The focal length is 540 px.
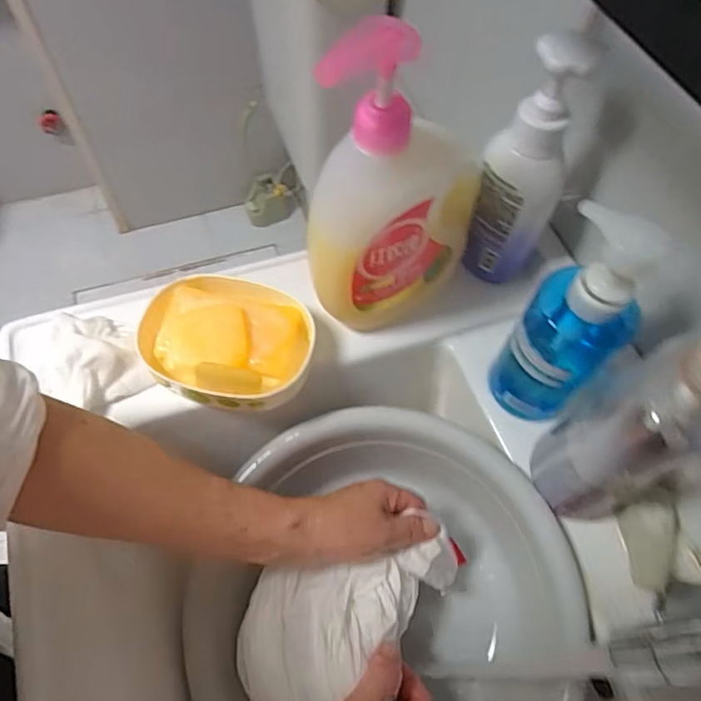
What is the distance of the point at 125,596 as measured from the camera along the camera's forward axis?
0.444 metres

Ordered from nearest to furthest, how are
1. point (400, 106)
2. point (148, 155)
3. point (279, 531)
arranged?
point (400, 106), point (279, 531), point (148, 155)

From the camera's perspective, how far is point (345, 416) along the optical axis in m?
0.458

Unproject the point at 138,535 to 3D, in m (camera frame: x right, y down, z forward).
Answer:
(-0.135, 0.118, 0.344)

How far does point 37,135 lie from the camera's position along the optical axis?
4.973 feet

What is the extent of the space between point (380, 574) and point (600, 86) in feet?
1.296

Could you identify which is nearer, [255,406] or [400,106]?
[400,106]

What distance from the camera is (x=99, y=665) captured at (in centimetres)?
42.0

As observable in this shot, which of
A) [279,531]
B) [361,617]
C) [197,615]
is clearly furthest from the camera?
[197,615]

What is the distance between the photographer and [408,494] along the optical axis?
0.424 meters

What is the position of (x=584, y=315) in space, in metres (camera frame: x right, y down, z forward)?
(0.152, -0.023, 0.350)

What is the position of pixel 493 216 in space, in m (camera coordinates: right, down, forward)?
(0.121, -0.114, 0.457)

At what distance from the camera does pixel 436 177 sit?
35.1 cm

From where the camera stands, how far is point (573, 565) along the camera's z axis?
39.9cm

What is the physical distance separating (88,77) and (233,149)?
40.8 centimetres

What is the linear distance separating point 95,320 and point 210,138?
1259mm

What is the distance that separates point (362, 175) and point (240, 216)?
1421 mm

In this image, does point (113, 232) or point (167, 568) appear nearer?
point (167, 568)

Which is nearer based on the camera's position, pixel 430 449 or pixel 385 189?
pixel 385 189

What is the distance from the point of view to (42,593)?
42.4 cm

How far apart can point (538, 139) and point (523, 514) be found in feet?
0.928

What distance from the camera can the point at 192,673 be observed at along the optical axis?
430 mm

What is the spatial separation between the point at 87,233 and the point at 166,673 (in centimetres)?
156.2
